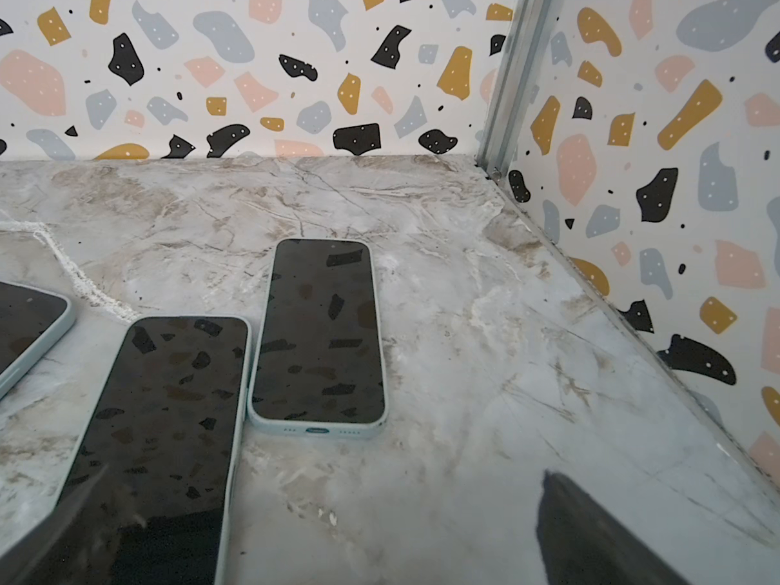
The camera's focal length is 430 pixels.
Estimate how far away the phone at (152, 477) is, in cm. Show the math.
Real size: about 7.2 cm
Edge pixels: (70, 467), (230, 487)
Apparent size = sqrt((230 - 70)^2 + (487 - 467)^2) = 161 px
Distance from the camera = focal length * real size / apparent size = 430 * 7.2 / 161 = 19.2 cm
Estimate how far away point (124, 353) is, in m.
0.24
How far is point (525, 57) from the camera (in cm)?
46.2
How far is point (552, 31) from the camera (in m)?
0.45
